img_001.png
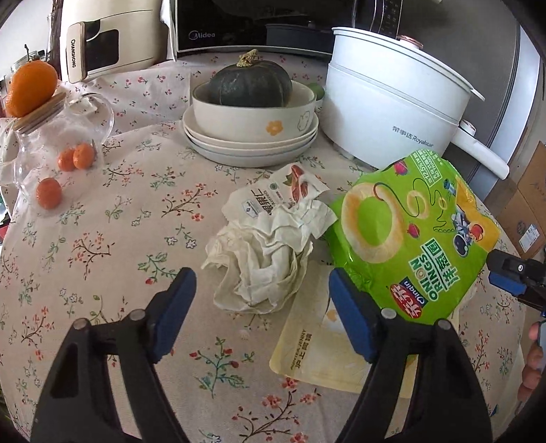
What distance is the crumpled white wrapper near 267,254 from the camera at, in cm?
around 12.5 centimeters
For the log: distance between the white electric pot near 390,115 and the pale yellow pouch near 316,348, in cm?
around 24.3 centimeters
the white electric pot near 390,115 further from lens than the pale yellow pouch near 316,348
yes
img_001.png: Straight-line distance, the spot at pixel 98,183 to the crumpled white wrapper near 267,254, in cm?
around 23.3 centimeters
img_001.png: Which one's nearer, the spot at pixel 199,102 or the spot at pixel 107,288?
the spot at pixel 107,288
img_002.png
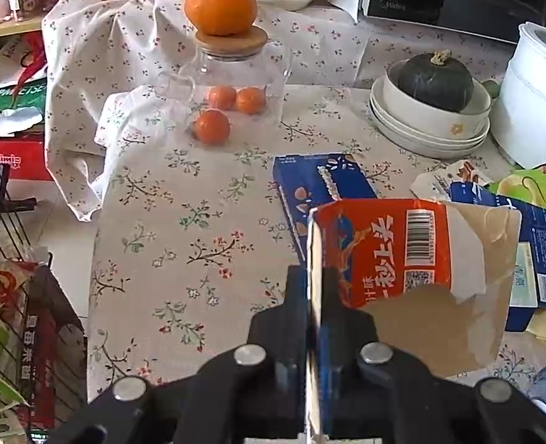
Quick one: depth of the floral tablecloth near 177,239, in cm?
around 35.2 centimeters
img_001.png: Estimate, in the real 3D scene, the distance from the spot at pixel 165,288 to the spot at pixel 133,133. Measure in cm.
around 27.0 centimeters
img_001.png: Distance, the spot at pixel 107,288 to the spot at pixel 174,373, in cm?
around 8.6 centimeters
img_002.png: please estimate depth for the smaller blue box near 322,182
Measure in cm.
around 38.0 centimeters
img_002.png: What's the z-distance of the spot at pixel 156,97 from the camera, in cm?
around 49.6 centimeters
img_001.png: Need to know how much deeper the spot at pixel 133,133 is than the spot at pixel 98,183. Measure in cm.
around 7.0 centimeters
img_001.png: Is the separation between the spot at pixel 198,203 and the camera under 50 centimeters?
yes
